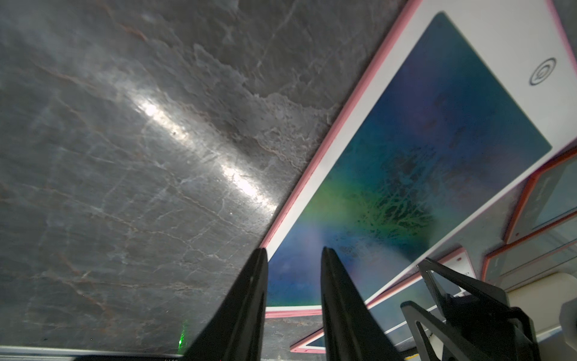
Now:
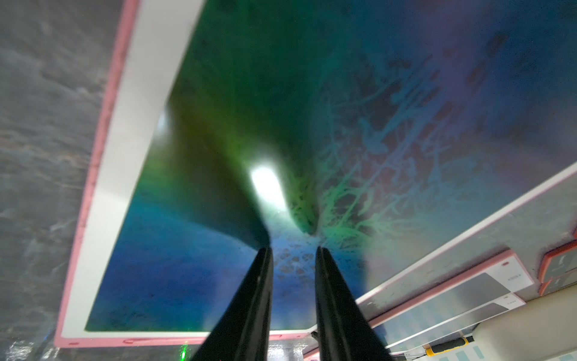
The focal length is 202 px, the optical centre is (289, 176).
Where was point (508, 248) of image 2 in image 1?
[461, 246]
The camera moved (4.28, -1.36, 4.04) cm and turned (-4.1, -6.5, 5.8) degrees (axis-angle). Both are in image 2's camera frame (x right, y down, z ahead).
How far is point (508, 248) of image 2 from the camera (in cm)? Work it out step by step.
Match in image 1: (461, 246)
Lens distortion: small
Corrected for the turn = (461, 246) rotated by (4.1, 6.5, -5.8) degrees = (507, 217)
Parallax in y = 217 - 248 = -31 px
Pixels from centre = 217 - 176 = 41 px
Depth = (focal length · move down - pixels from centre · move ahead) / parallax = (202 · (-1.36) - 41 · 4.04) / (-31) = (-274.72 - 165.64) / (-31) = -440.36 / (-31) = 14.2 cm
